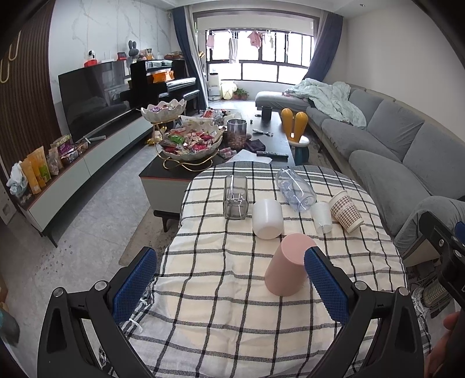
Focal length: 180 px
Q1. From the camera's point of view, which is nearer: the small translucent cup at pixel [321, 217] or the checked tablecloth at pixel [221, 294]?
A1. the checked tablecloth

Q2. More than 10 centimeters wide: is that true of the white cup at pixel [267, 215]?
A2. no

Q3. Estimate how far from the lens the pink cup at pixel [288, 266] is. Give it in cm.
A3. 22.6 centimeters

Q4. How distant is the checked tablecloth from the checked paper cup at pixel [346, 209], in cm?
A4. 33.4 centimeters

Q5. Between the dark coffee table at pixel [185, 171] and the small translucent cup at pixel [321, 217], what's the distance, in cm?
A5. 56.2 centimeters

